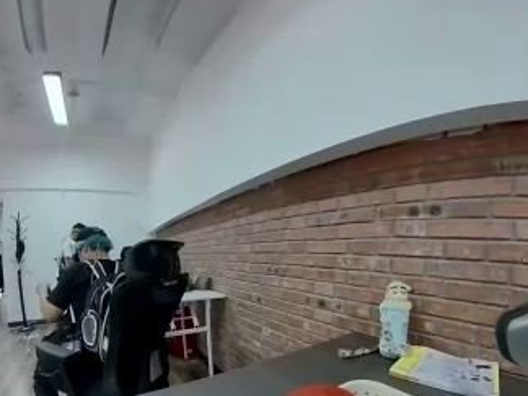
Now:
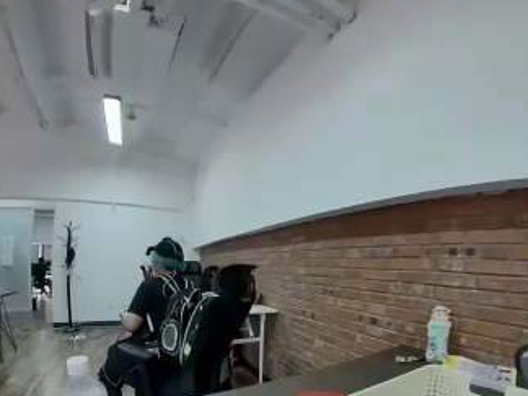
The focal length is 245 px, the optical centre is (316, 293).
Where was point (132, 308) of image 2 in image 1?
[52, 299]
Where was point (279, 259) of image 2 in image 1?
[224, 237]
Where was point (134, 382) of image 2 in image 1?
[59, 384]
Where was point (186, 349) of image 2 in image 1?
[105, 343]
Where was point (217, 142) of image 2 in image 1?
[169, 116]
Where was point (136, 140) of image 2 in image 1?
[84, 120]
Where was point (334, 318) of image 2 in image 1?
[281, 302]
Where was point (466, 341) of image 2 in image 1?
[433, 326]
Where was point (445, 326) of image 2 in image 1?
[403, 308]
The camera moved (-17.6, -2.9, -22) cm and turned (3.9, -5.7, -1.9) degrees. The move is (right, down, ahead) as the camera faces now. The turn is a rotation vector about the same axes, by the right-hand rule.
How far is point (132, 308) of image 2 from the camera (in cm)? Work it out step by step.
Same point in image 1: (52, 299)
Lens distortion: too large to triangulate
Depth ~ 122.9 cm
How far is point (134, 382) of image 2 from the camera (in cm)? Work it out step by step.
Same point in image 1: (59, 384)
Lens distortion: too large to triangulate
Depth ~ 115.2 cm
